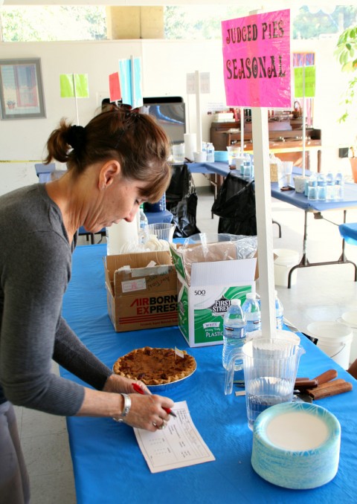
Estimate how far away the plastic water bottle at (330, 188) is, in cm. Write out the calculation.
Endpoints: (330, 172), (330, 200)
Actual size ≈ 20.7 cm
Apparent size = 200 - 172 = 28 px
Focal length ≈ 530 px
Depth = focal length · actual size / apparent size = 530 · 20.7 / 28 = 391.8 cm
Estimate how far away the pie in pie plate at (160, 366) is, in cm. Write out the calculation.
Endpoints: (114, 364), (196, 369)
Actual size ≈ 23.2 cm
Apparent size = √((196 - 114)² + (369 - 364)²) = 82 px
Depth = focal length · actual size / apparent size = 530 · 23.2 / 82 = 150.0 cm
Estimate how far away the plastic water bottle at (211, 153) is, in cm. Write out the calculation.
Endpoints: (210, 142), (210, 162)
Actual size ≈ 23.9 cm
Apparent size = 162 - 142 = 20 px
Depth = focal length · actual size / apparent size = 530 · 23.9 / 20 = 633.4 cm
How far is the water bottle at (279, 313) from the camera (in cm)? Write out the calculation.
Endpoints: (276, 291), (278, 329)
Actual size ≈ 11.5 cm
Apparent size = √((278 - 276)² + (329 - 291)²) = 38 px
Depth = focal length · actual size / apparent size = 530 · 11.5 / 38 = 160.4 cm
